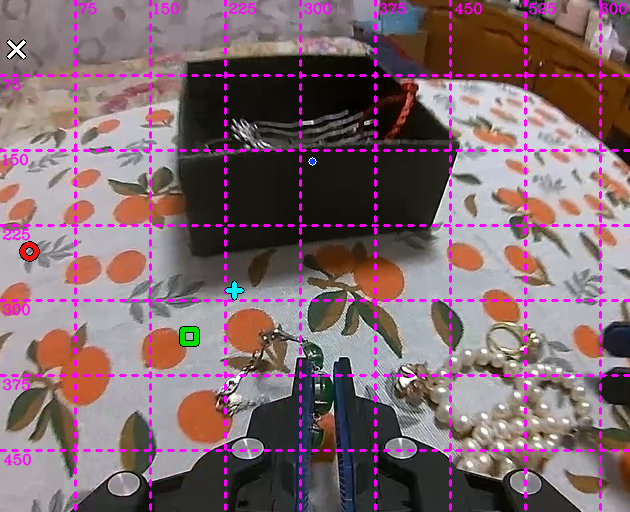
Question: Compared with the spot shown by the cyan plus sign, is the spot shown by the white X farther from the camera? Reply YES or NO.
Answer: YES.

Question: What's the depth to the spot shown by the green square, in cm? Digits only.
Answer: 15.9

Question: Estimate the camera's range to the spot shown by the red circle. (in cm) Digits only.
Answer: 18.5

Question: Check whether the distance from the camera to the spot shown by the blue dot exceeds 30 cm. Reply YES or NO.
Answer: NO.

